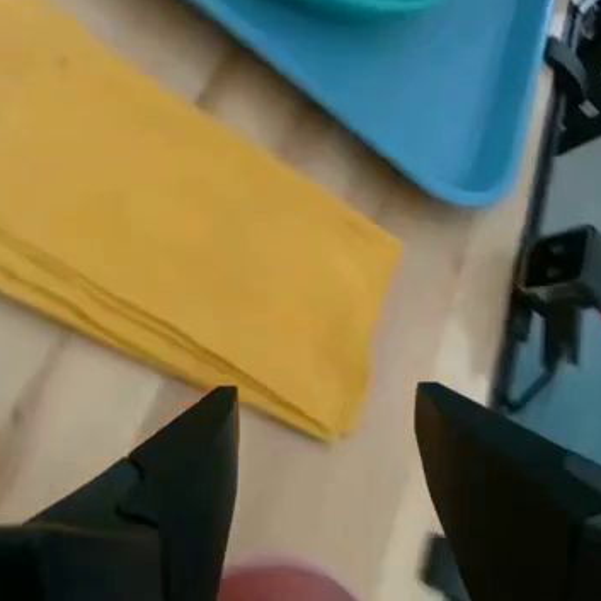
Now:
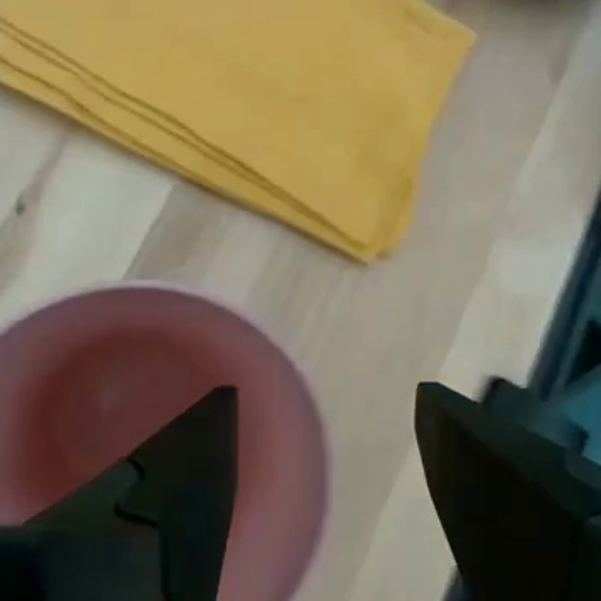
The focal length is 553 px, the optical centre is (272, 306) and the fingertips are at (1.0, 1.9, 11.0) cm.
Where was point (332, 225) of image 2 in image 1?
[299, 410]
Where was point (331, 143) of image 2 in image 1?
[295, 338]
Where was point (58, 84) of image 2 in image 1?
[61, 294]
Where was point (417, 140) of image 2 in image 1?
[364, 330]
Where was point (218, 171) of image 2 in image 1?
[203, 368]
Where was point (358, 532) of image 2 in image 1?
out of view
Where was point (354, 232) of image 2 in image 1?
[318, 416]
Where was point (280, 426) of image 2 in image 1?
out of view
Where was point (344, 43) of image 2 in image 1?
[302, 250]
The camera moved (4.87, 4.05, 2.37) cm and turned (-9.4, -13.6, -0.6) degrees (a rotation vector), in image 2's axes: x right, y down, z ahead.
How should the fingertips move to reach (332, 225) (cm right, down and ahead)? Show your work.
Match in image 1: (299, 410)
Lens distortion: small
Corrected for the turn = (299, 410) rotated by (9.4, 13.6, 0.6) degrees = (433, 321)
Shift in x = 433 − 332 = 101 px
Pixels from centre = 433 − 272 = 161 px
Depth = (focal length × move right − pixels from centre × move ahead) ÷ shift = (553 × 4.87 − 161 × 2.37) ÷ 101 = (2693.11 − 381.57) ÷ 101 = 2311.54 ÷ 101 = 22.9 cm
Right of the camera = (x − centre x) × depth ÷ focal length = (332 − 272) × 22.9 ÷ 553 = 2.5 cm
Down from the camera = (y − centre y) × depth ÷ focal length = (225 − 306) × 22.9 ÷ 553 = -3.4 cm
Offset = (right, down, depth) − fingertips = (2.5, -3.4, 22.9) − (1.0, 1.9, 11.0) = (1.5, -5.3, 11.9) cm
Between the fingers? no
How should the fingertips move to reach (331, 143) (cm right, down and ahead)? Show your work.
Match in image 1: (295, 338)
Lens distortion: small
Corrected for the turn = (295, 338) rotated by (9.4, 13.6, 0.6) degrees = (431, 247)
Shift in y = 247 − 143 = 104 px
Pixels from centre = 247 − 306 = -59 px
Depth = (focal length × move down − pixels from centre × move ahead) ÷ shift = (553 × 4.05 − (-59) × 2.37) ÷ 104 = (2239.65 − (-139.83)) ÷ 104 = 2379.48 ÷ 104 = 22.9 cm
Right of the camera = (x − centre x) × depth ÷ focal length = (331 − 272) × 22.9 ÷ 553 = 2.4 cm
Down from the camera = (y − centre y) × depth ÷ focal length = (143 − 306) × 22.9 ÷ 553 = -6.7 cm
Offset = (right, down, depth) − fingertips = (2.4, -6.7, 22.9) − (1.0, 1.9, 11.0) = (1.4, -8.6, 11.9) cm
Between the fingers? no
